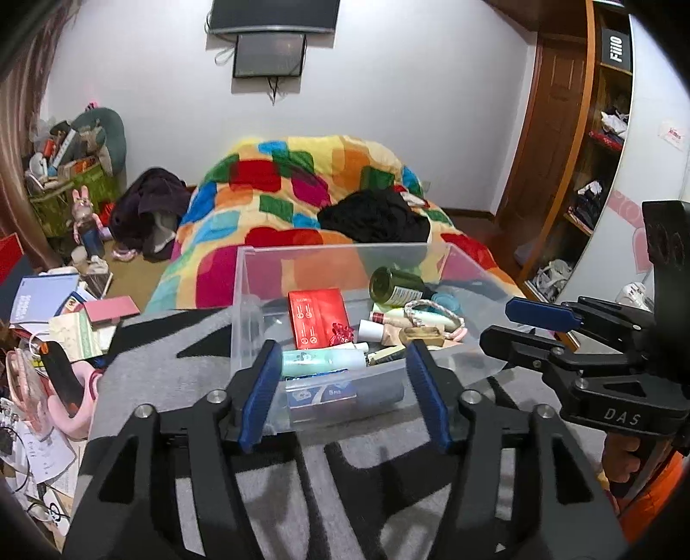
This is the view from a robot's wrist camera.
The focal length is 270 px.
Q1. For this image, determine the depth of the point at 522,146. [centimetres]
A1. I'd estimate 174.6 centimetres.

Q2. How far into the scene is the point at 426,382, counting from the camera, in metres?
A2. It's 0.086 metres away.

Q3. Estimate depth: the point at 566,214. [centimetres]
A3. 107.0 centimetres from the camera.

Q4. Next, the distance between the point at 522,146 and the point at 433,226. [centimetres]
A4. They're about 191.1 centimetres apart.

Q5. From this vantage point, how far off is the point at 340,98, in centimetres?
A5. Its depth is about 140.9 centimetres.

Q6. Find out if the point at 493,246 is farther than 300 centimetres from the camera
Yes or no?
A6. No

